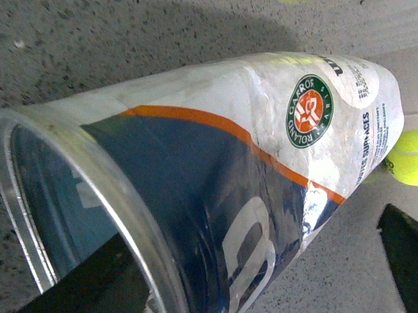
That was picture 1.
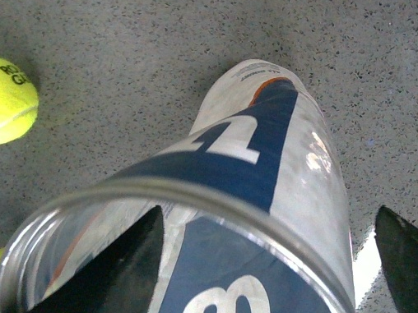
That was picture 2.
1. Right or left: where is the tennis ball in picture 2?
left
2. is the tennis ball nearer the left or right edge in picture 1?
right
